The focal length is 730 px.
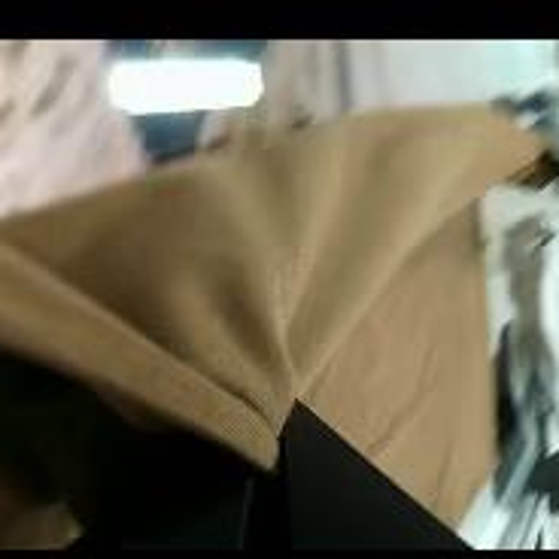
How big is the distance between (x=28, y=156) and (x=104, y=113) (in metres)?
0.041

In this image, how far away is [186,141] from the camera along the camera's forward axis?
1.033 feet

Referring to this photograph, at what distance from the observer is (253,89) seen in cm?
36.0

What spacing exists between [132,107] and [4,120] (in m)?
0.061

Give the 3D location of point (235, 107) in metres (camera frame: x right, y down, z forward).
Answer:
(-0.021, -0.081, 0.346)

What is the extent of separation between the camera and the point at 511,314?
832 mm

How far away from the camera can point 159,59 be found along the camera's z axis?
0.987ft

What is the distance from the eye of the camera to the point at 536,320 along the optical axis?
2.947ft

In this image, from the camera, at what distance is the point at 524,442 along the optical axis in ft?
2.931

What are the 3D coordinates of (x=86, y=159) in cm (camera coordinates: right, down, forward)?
(-7.0, -4.4, 26.7)

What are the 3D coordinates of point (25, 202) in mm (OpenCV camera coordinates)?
(-85, -26, 243)

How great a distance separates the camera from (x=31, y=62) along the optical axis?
24.6 cm

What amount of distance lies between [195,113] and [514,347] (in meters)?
0.633

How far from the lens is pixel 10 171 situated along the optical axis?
239mm

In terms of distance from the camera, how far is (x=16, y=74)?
24.1 cm
